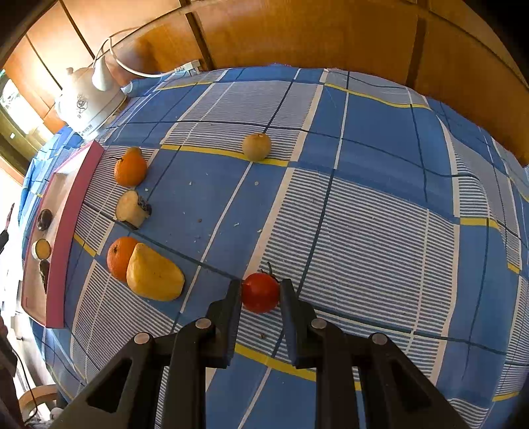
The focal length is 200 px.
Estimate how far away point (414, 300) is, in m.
0.114
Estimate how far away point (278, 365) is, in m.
0.116
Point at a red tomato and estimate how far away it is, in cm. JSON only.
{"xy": [259, 293], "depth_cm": 11.9}
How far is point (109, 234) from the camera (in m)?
0.185
